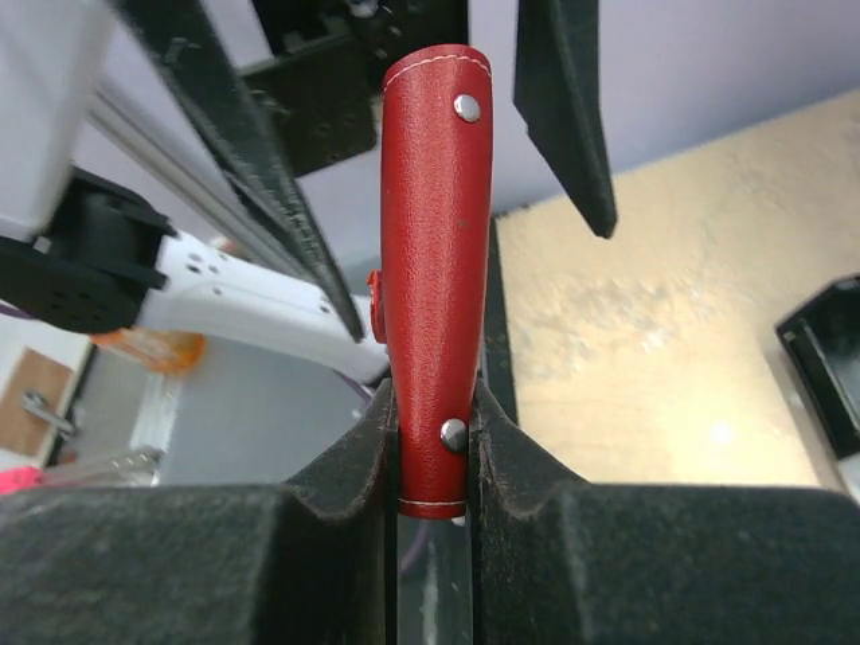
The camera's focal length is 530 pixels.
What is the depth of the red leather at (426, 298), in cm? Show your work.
True size ≈ 10.5 cm
Opposite edges: (410, 515), (445, 45)
Size in the image = √((445 − 410)² + (515 − 45)²) = 471 px
Distance from the camera = focal length × true size ÷ size in the image = 530 × 10.5 ÷ 471 = 11.8 cm
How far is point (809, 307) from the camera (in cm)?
41.2
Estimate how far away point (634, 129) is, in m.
0.630
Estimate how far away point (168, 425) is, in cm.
80.7
